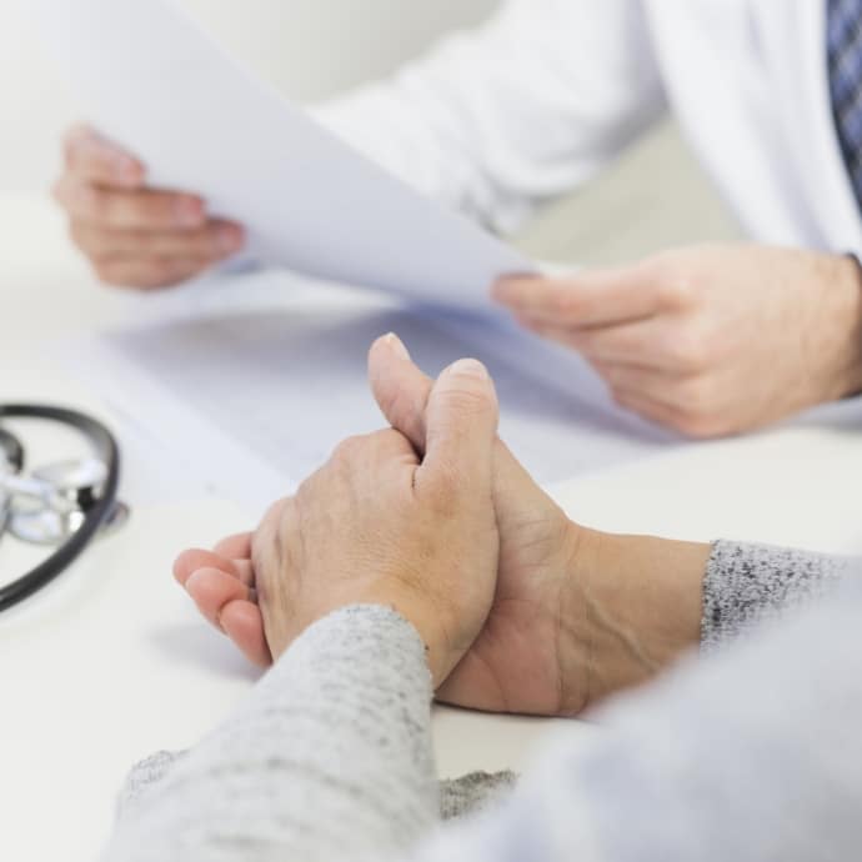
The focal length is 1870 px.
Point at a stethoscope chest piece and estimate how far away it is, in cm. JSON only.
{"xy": [61, 502], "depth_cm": 72.9}
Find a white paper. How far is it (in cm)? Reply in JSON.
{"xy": [320, 392], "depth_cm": 84.0}
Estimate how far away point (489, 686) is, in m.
0.63
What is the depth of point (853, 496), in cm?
74.3
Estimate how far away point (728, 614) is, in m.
0.63
